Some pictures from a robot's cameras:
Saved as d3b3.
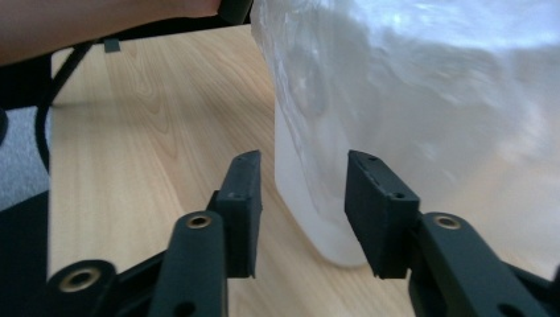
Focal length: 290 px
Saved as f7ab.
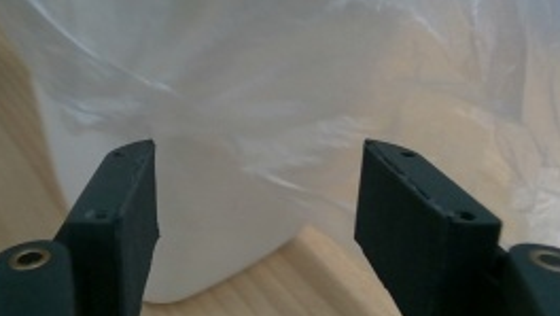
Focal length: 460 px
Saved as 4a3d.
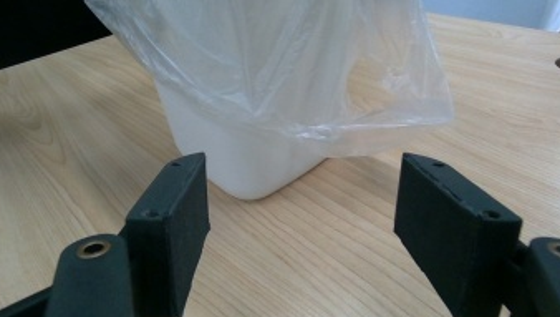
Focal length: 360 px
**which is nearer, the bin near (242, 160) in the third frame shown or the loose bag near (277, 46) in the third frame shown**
loose bag

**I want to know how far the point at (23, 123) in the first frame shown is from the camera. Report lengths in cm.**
112.8

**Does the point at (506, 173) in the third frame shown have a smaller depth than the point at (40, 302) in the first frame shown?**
no

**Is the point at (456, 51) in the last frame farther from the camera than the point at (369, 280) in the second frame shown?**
yes

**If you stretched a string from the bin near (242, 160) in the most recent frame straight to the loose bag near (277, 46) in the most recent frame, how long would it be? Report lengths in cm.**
6.8

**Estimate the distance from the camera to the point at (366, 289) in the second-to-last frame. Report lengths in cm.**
21.6

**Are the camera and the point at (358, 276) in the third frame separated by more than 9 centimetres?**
yes

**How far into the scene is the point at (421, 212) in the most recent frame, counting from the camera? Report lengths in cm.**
9.0

